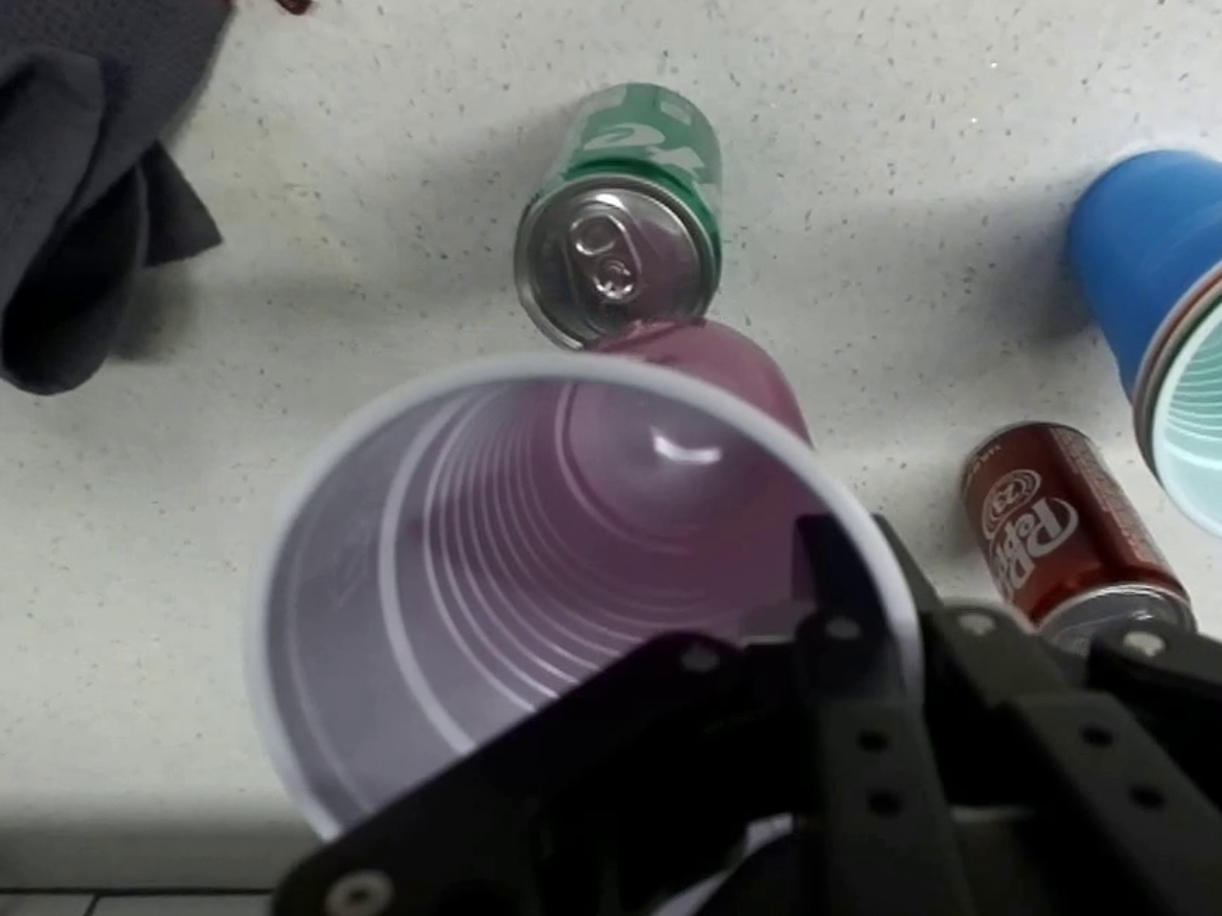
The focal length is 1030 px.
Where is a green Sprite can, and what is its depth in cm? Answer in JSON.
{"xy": [618, 237], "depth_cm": 26.9}
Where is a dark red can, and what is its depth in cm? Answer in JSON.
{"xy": [1085, 578], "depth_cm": 34.1}
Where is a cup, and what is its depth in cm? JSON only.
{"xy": [536, 515], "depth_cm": 21.6}
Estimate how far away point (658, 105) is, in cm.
32.9
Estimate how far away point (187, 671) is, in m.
0.518
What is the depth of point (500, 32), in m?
0.347
